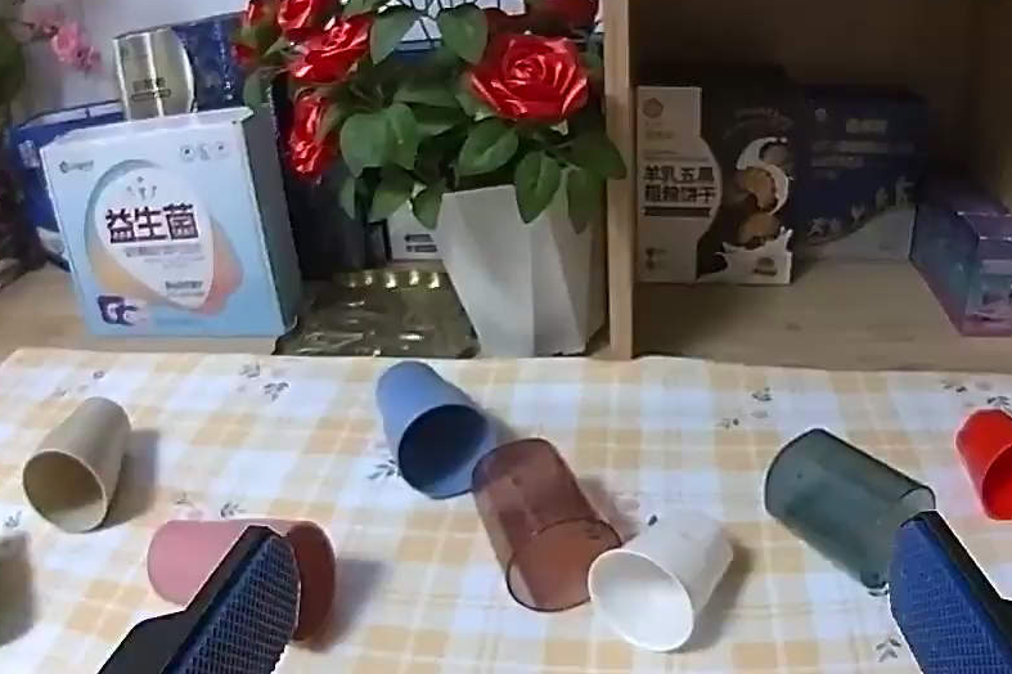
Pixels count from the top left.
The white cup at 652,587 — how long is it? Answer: 8.0 cm
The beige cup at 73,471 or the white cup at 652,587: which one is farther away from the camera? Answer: The beige cup
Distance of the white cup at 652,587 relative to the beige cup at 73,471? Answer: 43.1 cm
